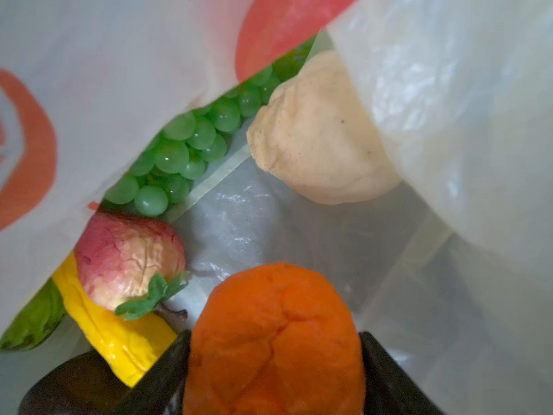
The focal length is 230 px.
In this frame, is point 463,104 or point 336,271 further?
point 336,271

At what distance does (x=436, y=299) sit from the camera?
139 millimetres

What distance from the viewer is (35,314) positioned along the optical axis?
13.5 centimetres

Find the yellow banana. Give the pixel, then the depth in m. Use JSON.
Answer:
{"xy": [113, 335], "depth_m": 0.130}

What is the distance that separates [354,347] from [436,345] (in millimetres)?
100

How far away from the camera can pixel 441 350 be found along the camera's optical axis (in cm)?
13.6

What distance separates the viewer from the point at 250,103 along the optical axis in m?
0.145

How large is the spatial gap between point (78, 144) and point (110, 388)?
131 mm

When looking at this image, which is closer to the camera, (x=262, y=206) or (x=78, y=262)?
(x=78, y=262)

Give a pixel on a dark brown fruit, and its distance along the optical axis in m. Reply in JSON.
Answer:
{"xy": [74, 385], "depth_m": 0.121}

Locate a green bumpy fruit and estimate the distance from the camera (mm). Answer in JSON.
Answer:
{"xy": [34, 321], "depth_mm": 136}

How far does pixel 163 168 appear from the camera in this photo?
0.128 m

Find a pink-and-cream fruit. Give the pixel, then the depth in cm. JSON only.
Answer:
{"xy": [128, 259], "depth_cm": 11.7}

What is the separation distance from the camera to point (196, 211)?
166mm

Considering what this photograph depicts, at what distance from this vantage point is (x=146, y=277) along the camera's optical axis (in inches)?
4.72

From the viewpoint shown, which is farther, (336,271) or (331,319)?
(336,271)

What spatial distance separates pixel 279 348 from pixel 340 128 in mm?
78

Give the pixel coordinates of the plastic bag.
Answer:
(500, 125)

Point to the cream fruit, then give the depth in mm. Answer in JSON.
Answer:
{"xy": [319, 136], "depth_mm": 98}

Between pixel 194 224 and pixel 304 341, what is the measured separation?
0.386 ft

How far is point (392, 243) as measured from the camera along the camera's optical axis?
0.480 ft

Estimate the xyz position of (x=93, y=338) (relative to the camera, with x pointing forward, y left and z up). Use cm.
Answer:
(13.1, 10.2, -6.9)

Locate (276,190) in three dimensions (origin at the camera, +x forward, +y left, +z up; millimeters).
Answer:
(160, 0, 11)
